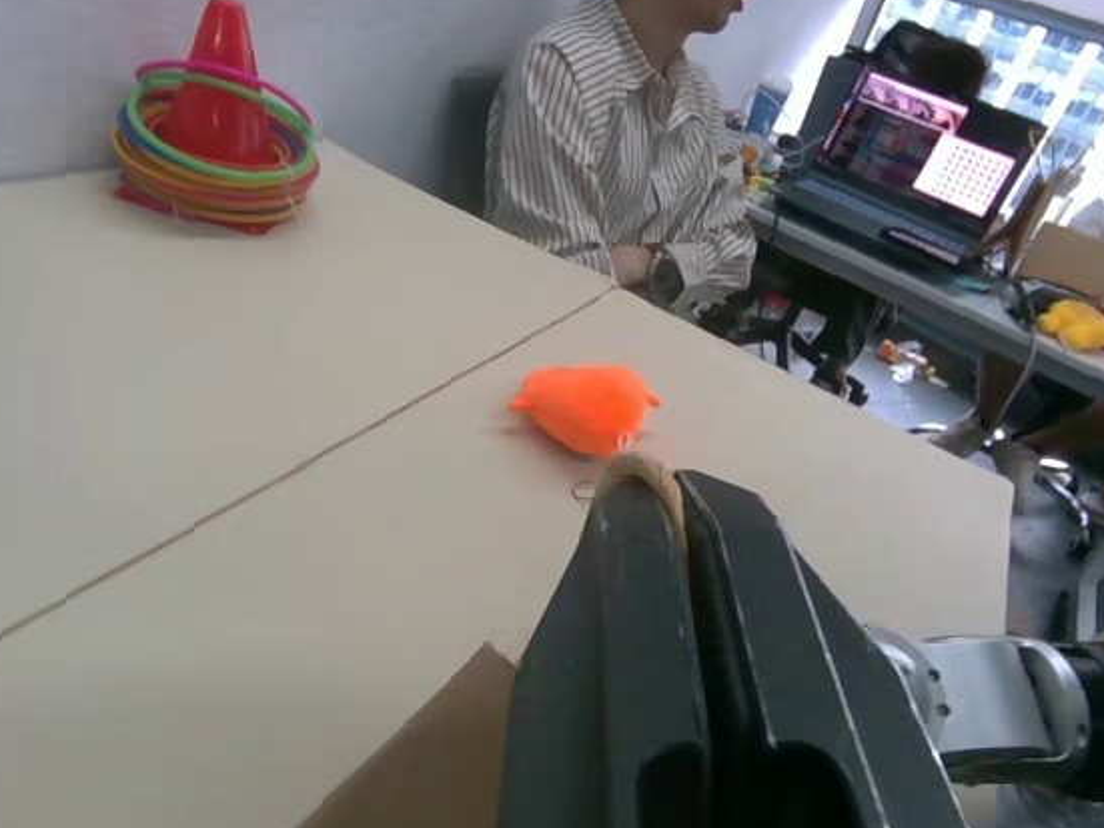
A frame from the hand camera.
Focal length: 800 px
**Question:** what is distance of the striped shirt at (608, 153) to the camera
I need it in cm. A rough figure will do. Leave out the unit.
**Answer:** 104

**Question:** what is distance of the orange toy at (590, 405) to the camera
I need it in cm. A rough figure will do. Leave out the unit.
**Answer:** 50

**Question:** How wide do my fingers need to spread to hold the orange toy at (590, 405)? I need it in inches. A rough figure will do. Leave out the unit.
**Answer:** 3

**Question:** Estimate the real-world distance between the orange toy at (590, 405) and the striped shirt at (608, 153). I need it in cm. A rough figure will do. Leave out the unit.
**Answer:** 65

